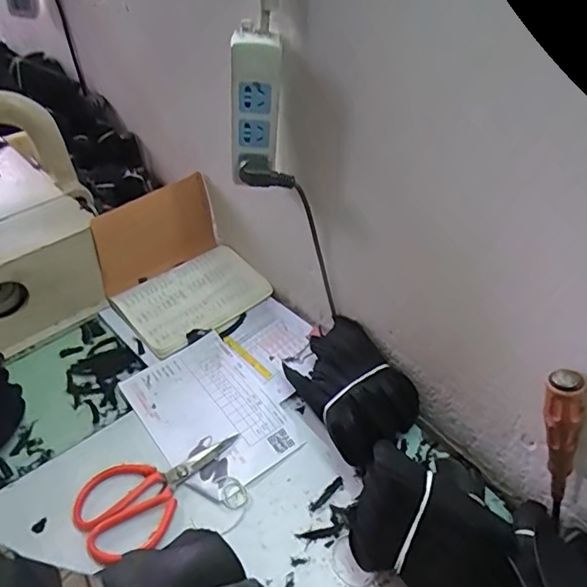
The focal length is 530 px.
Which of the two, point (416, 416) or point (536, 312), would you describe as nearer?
point (416, 416)

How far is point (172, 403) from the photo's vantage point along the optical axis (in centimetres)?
66.0

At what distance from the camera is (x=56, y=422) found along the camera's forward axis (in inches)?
25.35

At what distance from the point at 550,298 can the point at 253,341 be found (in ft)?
1.37

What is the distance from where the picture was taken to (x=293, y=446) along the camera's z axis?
24.64 inches

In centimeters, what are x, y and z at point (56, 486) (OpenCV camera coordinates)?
(-25.9, 21.1, 57.9)

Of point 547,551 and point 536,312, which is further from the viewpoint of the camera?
point 536,312

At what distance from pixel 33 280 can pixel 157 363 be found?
18.6 centimetres

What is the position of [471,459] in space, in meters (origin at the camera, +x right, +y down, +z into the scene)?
(0.209, 0.196, 0.626)

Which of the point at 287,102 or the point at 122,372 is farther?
the point at 122,372

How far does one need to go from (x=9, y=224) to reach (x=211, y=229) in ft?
0.94

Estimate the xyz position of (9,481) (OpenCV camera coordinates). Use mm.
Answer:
(-314, 209, 587)

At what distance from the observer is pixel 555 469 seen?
19.52 inches

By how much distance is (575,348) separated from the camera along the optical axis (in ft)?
2.51

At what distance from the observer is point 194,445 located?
0.62 metres

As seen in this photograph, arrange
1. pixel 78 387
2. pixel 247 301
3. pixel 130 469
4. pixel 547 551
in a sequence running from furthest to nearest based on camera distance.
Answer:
1. pixel 247 301
2. pixel 78 387
3. pixel 130 469
4. pixel 547 551

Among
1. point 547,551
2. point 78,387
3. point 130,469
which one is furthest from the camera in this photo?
point 78,387

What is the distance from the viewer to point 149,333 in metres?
0.72

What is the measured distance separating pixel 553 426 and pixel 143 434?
1.431 feet

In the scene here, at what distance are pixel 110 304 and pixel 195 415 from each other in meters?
0.23

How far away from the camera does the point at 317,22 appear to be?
0.51 m

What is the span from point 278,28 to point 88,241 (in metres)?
0.35

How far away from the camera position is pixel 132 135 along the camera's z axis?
904 mm
